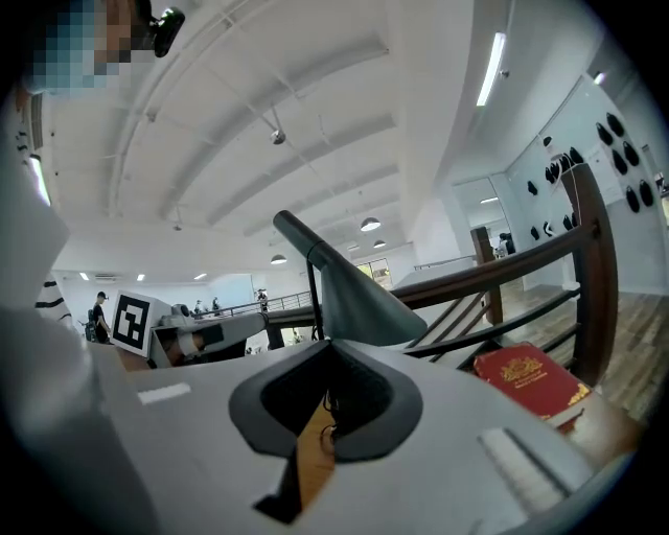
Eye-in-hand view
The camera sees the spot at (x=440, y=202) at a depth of 2.6 m.
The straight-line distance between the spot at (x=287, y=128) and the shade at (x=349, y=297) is 3.2 m.
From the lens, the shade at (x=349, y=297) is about 0.2 m away.
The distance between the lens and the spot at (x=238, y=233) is 5.3 m.
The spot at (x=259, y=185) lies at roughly 3.4 m from the camera.
